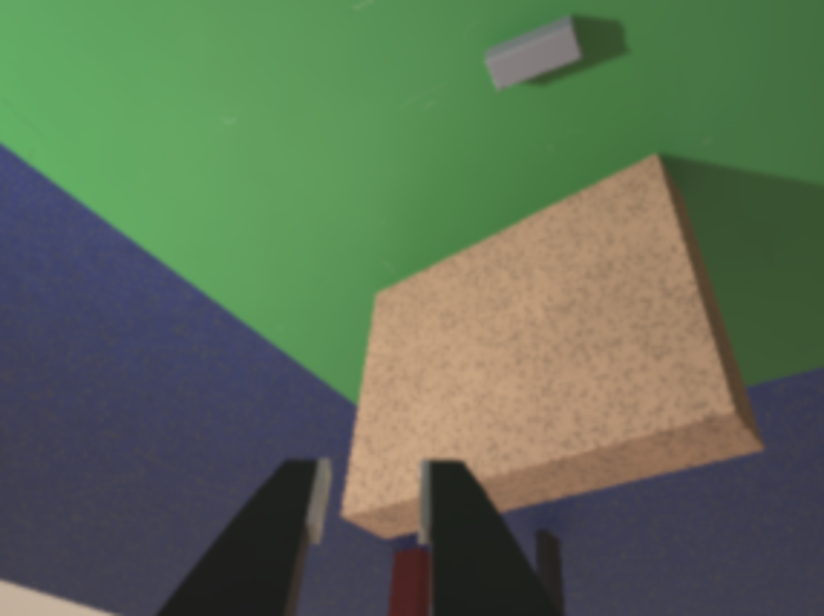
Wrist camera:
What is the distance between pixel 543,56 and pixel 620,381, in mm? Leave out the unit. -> 185
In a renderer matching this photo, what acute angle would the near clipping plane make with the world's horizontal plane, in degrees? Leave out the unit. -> 50
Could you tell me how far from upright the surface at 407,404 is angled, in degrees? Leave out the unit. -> 0
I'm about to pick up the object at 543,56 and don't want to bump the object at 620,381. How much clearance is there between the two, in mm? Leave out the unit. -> 94
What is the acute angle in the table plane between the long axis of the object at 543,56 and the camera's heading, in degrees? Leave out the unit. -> 59
